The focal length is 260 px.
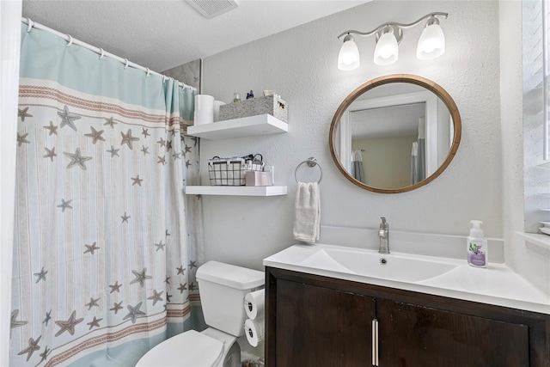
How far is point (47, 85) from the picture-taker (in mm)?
1209

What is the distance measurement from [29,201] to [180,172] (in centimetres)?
77

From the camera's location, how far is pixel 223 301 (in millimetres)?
1471

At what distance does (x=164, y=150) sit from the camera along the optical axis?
169cm

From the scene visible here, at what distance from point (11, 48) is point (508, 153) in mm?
1619

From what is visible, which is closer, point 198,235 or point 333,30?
point 333,30

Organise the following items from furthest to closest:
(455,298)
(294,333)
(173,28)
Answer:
(173,28) → (294,333) → (455,298)

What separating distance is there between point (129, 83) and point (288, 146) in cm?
104

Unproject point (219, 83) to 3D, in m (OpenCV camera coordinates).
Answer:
(-0.41, -0.74, 1.90)

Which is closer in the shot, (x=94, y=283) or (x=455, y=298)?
(x=455, y=298)

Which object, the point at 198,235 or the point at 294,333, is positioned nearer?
the point at 294,333

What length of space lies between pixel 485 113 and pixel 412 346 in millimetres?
1024

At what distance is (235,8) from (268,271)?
143 centimetres

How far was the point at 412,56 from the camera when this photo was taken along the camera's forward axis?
1280 millimetres

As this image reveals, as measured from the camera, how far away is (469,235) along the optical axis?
3.62 ft

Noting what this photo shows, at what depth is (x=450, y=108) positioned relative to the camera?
3.89 ft

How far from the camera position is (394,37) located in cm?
123

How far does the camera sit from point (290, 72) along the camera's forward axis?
161 centimetres

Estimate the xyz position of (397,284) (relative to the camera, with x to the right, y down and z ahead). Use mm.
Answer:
(441, 365, 921)

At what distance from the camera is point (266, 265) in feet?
3.87

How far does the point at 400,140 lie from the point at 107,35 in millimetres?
1935

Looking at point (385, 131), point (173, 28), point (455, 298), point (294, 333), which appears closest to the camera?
point (455, 298)

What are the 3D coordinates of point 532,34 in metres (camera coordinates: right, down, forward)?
(0.91, -0.53, 0.91)
